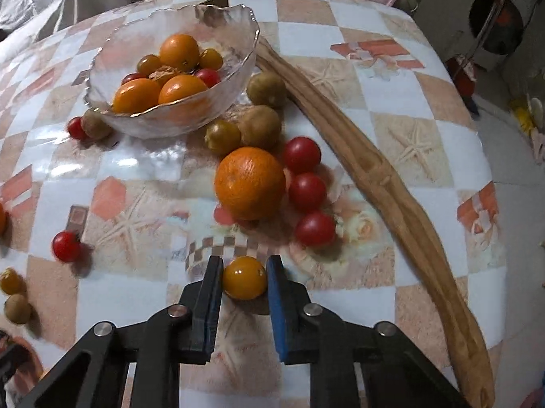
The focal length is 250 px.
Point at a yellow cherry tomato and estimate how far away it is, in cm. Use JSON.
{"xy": [244, 278], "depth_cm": 10.6}
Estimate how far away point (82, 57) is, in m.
0.223
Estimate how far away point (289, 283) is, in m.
0.092
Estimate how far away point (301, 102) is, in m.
0.155
